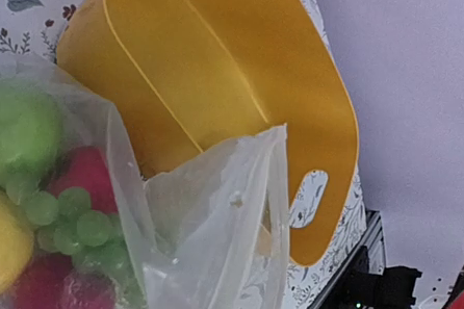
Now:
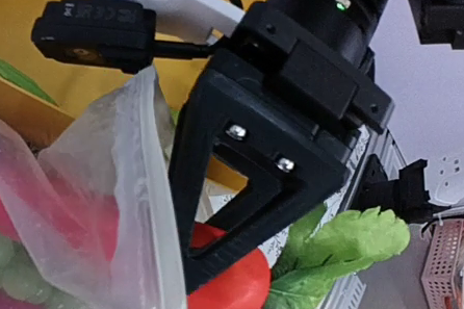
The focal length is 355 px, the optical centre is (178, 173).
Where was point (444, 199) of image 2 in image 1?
[417, 305]
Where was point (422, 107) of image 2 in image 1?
[418, 219]
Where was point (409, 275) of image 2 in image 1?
out of view
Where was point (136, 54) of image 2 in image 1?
moved
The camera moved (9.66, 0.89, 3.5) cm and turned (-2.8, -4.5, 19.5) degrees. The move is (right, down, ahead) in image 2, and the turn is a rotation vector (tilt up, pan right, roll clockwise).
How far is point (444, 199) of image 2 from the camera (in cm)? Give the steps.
Match in image 1: (417, 305)
Lens distortion: too large to triangulate
Depth by eye ≈ 38.1 cm
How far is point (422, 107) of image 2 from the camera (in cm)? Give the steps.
Match in image 1: (418, 219)
Lens distortion: too large to triangulate
Depth by eye ≈ 58.4 cm
